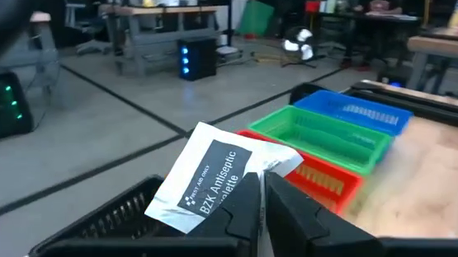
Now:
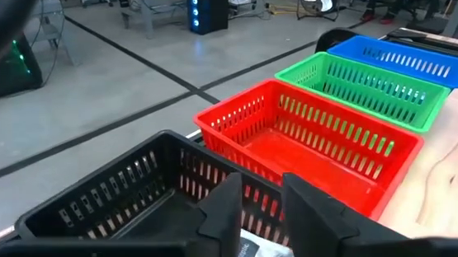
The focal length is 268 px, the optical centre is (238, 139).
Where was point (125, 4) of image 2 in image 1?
[119, 53]
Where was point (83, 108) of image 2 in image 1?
[73, 152]
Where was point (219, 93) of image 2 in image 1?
hidden
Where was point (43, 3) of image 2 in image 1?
[40, 54]
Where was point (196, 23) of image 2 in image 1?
[186, 70]
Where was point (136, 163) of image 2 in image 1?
[128, 203]
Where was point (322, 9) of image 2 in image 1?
[303, 58]
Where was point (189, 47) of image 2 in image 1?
[179, 92]
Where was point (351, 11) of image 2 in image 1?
[330, 60]
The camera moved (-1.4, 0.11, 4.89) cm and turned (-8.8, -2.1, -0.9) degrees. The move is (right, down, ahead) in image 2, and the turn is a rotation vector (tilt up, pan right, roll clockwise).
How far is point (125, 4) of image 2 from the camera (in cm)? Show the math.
In image 1: (119, 53)
Lens distortion: small
Without the rotation = (119, 53) rotated by (8.8, 2.1, 0.9) degrees = (125, 5)
Parallax in y = 5 - 4 = 1 px, too small to triangulate
Depth by eye ≈ 357.6 cm
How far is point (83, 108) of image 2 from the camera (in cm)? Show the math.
In image 1: (73, 152)
Lens distortion: small
Without the rotation = (73, 152) rotated by (8.8, 2.1, 0.9) degrees = (86, 108)
Parallax in x = 86 - 83 = 3 px, too small to triangulate
Depth by eye ≈ 196.5 cm
